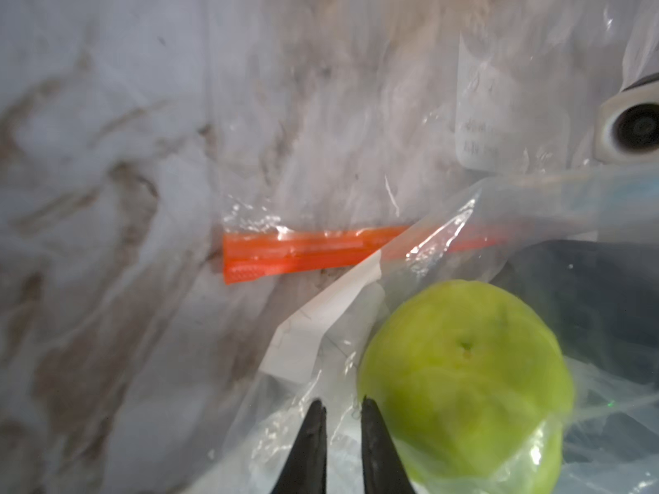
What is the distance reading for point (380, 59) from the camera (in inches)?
4.41

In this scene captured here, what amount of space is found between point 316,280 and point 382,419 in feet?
0.160

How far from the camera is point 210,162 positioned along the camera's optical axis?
0.084 metres

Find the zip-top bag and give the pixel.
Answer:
[554, 205]

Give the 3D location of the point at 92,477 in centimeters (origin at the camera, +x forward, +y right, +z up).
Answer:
(7.6, -6.3, -5.8)

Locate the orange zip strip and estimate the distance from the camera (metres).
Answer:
(297, 257), 0.098 metres

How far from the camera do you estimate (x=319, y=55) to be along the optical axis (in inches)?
3.88

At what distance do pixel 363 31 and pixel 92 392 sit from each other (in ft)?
0.453

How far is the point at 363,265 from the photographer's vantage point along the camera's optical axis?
0.113 m

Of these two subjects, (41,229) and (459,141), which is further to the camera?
(459,141)

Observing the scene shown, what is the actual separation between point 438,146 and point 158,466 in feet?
0.517

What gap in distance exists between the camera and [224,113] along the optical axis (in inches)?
3.35

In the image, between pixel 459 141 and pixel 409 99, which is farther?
pixel 459 141

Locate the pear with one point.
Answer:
[466,385]

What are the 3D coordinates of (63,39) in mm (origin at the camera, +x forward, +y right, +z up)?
(67, -59, 43)

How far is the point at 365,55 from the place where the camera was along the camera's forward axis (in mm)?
108

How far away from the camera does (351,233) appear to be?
0.112m

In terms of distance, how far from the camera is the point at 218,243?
0.285 ft

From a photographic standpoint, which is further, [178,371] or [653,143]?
[653,143]

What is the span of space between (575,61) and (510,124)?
109 mm
